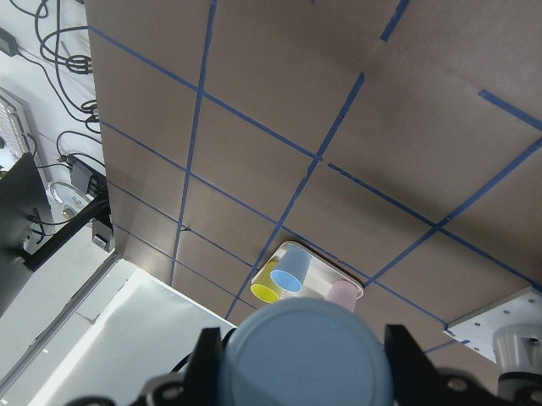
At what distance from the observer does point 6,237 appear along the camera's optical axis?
106.8 centimetres

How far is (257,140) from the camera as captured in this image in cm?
72.8

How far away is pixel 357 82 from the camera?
0.558 metres

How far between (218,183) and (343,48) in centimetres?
44.1

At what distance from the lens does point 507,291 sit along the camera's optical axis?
28.15 inches

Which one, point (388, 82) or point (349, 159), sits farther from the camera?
point (349, 159)

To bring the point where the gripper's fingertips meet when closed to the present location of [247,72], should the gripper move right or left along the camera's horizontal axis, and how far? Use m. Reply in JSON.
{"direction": "left", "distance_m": 0.052}

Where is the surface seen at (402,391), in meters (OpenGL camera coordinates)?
(0.043, -0.062, -0.130)

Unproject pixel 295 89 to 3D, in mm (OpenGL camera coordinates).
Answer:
(35, 177, -612)

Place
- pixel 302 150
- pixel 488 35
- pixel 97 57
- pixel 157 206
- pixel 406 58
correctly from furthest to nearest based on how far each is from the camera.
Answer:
pixel 157 206 → pixel 97 57 → pixel 302 150 → pixel 406 58 → pixel 488 35

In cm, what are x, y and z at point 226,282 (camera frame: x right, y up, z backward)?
(-14.4, -25.0, -123.0)

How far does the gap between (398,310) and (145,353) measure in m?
1.911

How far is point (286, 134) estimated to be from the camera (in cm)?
68.6

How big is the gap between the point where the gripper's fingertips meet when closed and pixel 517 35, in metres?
0.448

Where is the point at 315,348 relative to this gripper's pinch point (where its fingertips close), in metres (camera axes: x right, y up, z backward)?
(0.003, 0.008, 0.026)

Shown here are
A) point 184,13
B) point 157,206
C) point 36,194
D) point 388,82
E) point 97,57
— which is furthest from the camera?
point 36,194

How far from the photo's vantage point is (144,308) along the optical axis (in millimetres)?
2477

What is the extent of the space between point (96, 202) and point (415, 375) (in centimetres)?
130.1

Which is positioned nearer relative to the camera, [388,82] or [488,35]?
[488,35]

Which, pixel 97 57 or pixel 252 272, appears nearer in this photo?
pixel 97 57

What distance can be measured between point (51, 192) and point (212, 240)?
79.6 cm

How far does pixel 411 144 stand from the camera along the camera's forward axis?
1.935 feet

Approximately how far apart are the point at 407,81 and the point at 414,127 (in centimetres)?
7.3

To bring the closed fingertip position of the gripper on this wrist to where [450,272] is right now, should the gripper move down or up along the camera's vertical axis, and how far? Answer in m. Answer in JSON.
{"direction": "down", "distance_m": 0.075}

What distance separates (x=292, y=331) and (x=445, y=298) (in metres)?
0.770

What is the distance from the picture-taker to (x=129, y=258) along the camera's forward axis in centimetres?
145.1

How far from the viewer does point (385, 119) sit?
58.0cm
